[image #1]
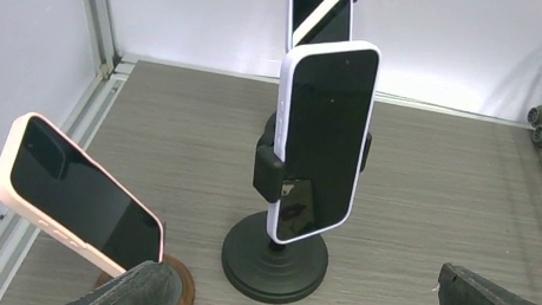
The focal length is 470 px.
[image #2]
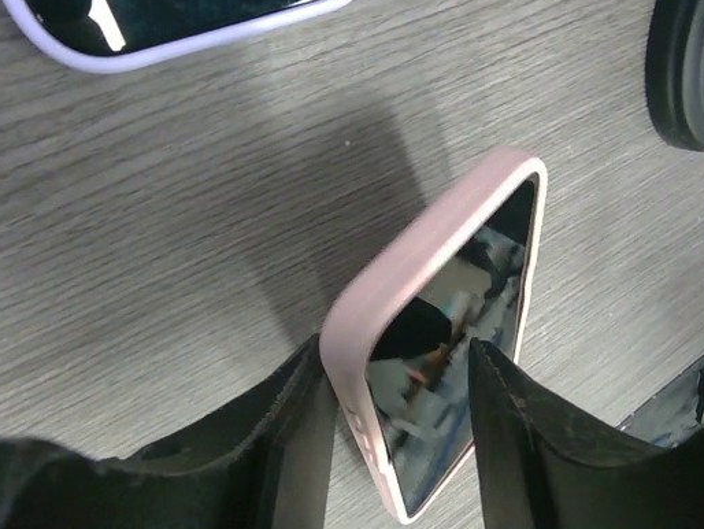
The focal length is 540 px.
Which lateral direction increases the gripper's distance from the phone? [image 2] right
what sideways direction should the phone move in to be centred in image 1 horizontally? right
